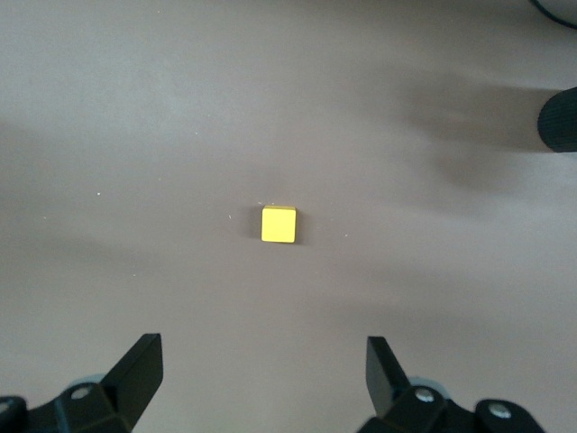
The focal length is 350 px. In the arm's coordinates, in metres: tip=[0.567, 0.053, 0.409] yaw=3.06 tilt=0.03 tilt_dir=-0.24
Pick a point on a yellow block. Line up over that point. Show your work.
Yellow block: pixel (279, 218)
Spot straight below the gripper: (287, 230)
Error right in the picture ≈ -0.012 m
Error up in the picture ≈ 0.018 m
Picture right, in the arm's axes = (cos(yaw), sin(yaw)) = (cos(3.06), sin(3.06)) = (-0.997, 0.082)
Picture up, in the arm's axes = (-sin(yaw), cos(yaw)) = (-0.082, -0.997)
Move = error right × picture right + error up × picture up = -0.012 × (-0.997, 0.082) + 0.018 × (-0.082, -0.997) = (0.010, -0.019) m
Goal = tip + move = (0.567, 0.053) + (0.010, -0.019) = (0.577, 0.034) m
Length of the move = √(0.010² + (-0.019)²) = 0.021 m
Lined up before the move (within 0.02 m)? 0.021 ≥ 0.02, so no
